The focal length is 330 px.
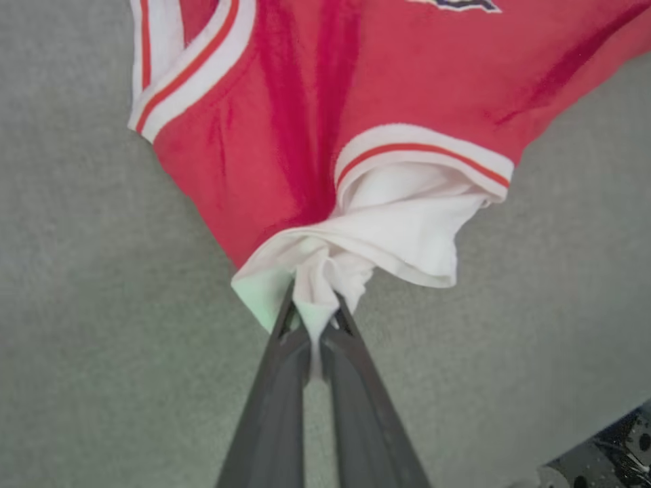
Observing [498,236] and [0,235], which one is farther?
[498,236]

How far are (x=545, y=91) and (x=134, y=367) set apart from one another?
10.28 inches

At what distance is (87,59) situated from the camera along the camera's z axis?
0.14 m

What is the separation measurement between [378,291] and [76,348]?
143 millimetres

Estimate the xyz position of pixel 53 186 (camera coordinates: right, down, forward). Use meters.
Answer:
(-0.116, -0.025, 0.136)

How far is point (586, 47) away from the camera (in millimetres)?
195

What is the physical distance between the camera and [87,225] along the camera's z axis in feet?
0.46

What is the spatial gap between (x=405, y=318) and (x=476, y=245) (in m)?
0.06

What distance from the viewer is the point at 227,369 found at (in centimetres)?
16.1

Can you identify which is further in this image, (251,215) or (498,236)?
(498,236)

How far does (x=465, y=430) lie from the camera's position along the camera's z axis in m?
0.19

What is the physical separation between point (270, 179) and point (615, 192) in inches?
8.27

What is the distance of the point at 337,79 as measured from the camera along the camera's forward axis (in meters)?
0.16

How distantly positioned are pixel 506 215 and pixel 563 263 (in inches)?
1.82

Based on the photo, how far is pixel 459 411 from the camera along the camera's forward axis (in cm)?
18.5

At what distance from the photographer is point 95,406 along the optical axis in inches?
5.84

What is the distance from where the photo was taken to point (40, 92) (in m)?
0.14

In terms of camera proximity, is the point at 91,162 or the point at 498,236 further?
the point at 498,236

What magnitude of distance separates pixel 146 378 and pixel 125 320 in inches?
1.15

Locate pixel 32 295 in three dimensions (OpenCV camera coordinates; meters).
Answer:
(-0.126, 0.022, 0.137)

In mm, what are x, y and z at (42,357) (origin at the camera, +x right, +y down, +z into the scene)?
(-124, 50, 141)
